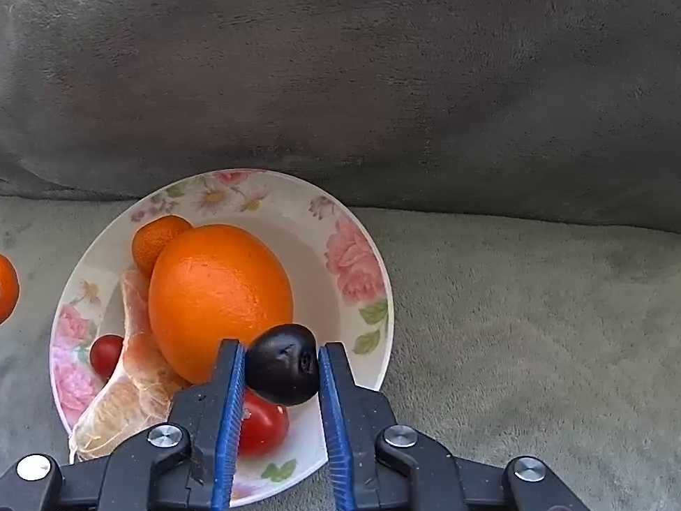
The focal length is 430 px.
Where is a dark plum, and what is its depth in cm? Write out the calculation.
Pixel: (282, 365)
Endpoints: (279, 325), (284, 407)
Size in the image = √((284 - 279)² + (407 - 325)²) = 82 px
Real size ≈ 2.4 cm
Depth = focal length × real size / size in the image = 430 × 2.4 / 82 = 12.6 cm
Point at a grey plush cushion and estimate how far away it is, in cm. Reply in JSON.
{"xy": [552, 363], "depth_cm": 17.0}
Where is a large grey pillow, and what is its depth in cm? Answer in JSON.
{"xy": [343, 35], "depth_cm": 15.3}
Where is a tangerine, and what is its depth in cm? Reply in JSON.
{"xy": [8, 284], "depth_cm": 18.3}
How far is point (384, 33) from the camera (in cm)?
14.7
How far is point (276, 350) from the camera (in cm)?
11.7
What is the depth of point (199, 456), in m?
0.07
